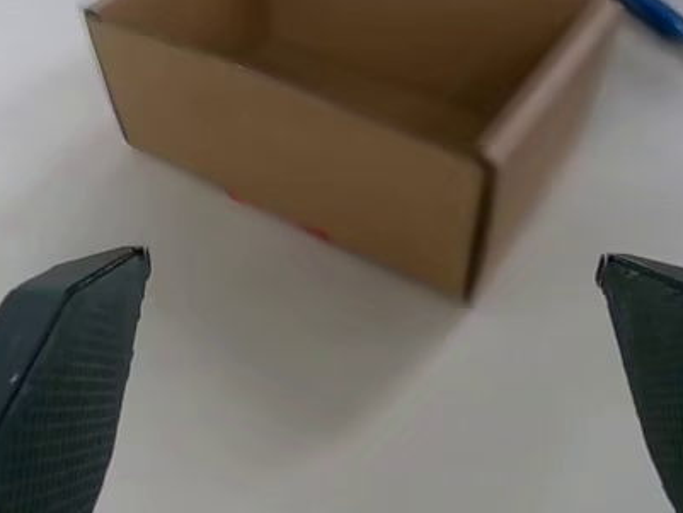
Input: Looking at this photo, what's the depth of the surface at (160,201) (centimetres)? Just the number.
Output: 24.0
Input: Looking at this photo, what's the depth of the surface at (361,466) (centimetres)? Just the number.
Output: 17.4
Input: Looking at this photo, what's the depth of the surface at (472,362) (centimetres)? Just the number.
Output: 19.3
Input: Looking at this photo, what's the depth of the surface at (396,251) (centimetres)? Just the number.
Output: 20.8
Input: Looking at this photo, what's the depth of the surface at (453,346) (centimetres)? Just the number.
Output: 19.6
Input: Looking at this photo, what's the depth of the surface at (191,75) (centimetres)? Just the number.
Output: 20.4
